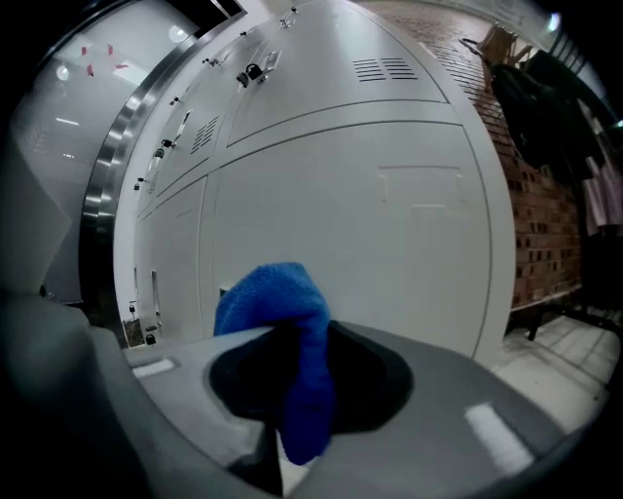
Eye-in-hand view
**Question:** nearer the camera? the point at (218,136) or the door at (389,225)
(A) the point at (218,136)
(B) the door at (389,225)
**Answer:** (B) the door at (389,225)

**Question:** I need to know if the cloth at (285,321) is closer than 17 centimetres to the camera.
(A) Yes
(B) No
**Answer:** (A) Yes

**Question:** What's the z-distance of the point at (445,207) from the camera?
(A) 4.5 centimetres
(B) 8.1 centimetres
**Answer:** (B) 8.1 centimetres

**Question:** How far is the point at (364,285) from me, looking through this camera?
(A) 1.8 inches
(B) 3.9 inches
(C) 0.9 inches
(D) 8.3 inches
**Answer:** (B) 3.9 inches

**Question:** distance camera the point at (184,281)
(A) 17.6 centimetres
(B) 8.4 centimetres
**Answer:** (A) 17.6 centimetres

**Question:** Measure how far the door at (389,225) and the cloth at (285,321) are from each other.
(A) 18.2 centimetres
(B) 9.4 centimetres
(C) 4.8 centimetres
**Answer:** (B) 9.4 centimetres

